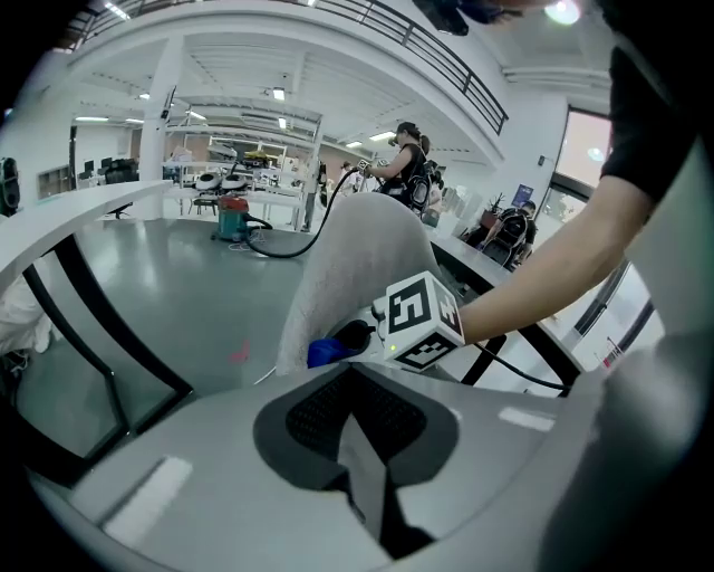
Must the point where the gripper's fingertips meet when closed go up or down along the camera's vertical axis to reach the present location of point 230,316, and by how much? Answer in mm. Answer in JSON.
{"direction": "down", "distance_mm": 139}

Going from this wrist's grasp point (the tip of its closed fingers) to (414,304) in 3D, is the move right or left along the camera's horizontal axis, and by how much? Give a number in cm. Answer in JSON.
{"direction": "right", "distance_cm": 5.6}

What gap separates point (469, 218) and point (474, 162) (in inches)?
60.68

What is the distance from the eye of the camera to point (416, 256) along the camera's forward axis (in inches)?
15.39

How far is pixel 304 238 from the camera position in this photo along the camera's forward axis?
2.127m

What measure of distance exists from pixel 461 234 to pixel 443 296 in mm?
3504

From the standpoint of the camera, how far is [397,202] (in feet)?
1.096

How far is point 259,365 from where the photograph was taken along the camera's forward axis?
0.677 meters

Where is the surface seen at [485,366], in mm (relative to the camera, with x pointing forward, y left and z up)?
(352, -355, -223)

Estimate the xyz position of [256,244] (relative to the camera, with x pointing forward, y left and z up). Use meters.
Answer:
(1.615, 1.025, 0.420)

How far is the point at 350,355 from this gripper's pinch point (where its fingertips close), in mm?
131

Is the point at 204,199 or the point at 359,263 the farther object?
the point at 204,199

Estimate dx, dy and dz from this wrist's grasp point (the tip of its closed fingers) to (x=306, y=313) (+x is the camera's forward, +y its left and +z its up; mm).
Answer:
(89, 65, 17)

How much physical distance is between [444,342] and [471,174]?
4479 millimetres

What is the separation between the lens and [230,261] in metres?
1.239

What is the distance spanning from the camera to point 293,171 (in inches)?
73.28

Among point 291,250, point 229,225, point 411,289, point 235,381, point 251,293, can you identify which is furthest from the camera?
point 291,250

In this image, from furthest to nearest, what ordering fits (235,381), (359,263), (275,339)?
(275,339), (235,381), (359,263)

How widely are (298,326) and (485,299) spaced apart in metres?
0.243

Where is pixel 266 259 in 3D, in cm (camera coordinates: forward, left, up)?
(144.1, 79.8, 22.0)

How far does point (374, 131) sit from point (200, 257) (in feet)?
16.571

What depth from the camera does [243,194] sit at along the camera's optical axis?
1767 millimetres

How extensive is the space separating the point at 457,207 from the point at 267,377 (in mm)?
3932

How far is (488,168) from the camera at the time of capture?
2533mm

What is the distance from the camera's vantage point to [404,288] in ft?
0.631

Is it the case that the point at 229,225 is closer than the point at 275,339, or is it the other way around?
the point at 275,339

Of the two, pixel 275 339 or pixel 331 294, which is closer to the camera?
pixel 331 294
